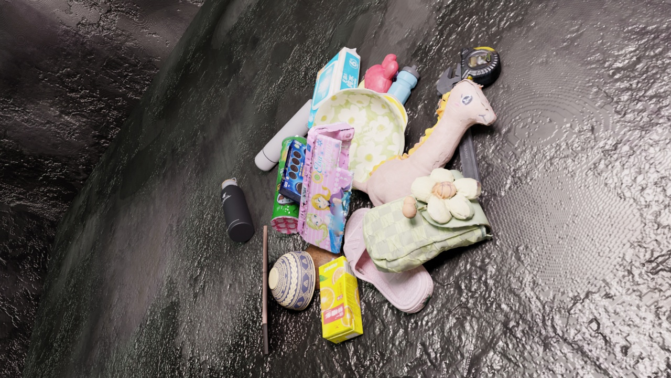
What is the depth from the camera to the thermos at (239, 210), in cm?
125.0
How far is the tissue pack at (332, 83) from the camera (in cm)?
109.9
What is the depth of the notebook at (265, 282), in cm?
95.5
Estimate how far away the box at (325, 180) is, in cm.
85.2
